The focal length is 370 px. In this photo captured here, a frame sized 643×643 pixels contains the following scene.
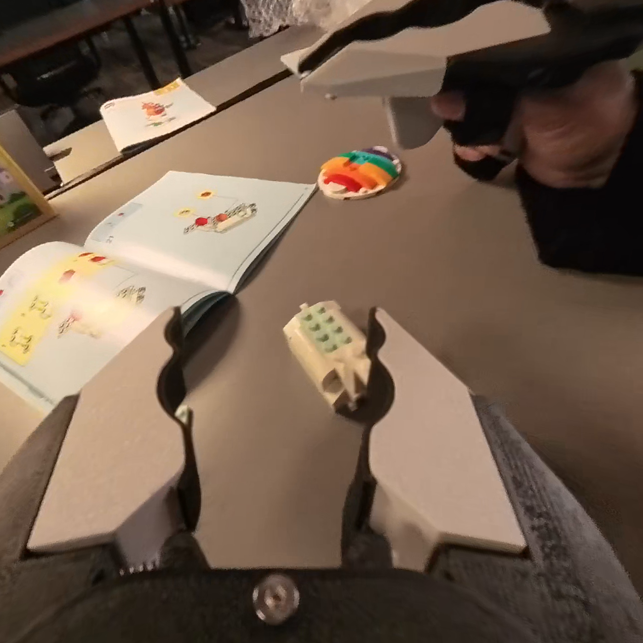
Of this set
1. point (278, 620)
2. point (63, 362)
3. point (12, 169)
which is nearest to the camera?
point (278, 620)

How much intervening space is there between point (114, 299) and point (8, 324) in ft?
0.296

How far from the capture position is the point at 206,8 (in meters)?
3.789

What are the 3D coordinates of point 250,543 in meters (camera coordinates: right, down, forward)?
(-0.031, 0.093, 0.146)

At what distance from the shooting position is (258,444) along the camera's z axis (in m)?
0.174

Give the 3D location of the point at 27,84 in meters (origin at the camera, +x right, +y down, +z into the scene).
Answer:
(-1.733, -1.381, 2.068)

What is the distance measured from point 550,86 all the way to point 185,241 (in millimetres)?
231

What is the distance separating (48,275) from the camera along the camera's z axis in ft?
0.780

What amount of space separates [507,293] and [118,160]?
429 millimetres

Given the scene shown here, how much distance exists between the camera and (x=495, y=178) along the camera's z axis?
279 millimetres

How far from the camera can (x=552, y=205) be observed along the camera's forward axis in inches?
9.41

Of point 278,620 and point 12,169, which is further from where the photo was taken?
point 12,169

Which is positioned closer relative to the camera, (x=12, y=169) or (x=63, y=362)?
(x=63, y=362)

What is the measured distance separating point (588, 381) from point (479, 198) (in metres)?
0.143

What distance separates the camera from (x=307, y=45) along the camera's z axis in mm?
540

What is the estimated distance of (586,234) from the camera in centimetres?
21.6

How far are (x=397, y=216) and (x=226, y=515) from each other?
8.48 inches

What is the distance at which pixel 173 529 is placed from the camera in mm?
65

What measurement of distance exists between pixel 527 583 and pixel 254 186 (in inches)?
12.75

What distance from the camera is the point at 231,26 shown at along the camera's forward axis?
12.494ft

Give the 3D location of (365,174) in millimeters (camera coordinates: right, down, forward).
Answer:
(30, -109, 293)

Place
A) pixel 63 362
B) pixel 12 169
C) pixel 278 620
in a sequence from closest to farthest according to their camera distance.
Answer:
1. pixel 278 620
2. pixel 63 362
3. pixel 12 169

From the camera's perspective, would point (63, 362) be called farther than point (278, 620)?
Yes
